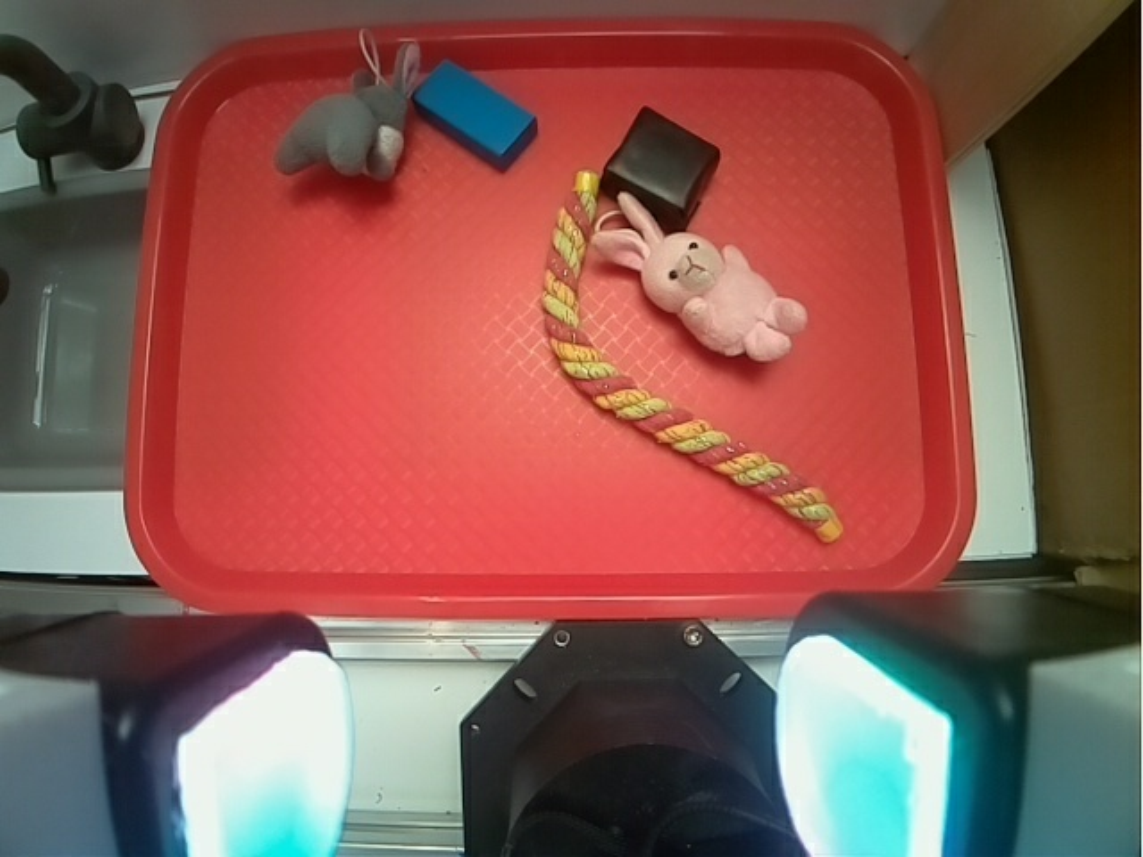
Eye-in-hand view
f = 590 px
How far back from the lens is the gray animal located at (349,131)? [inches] I'd say 10.2 in.
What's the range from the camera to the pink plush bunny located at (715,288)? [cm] The pink plush bunny located at (715,288) sits about 26.5 cm away.
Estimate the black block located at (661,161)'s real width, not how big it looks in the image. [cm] Something like 4.8 cm.
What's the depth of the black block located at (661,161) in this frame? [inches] Somewhere near 11.0 in.
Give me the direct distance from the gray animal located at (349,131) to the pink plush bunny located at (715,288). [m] Straight line: 0.180 m.
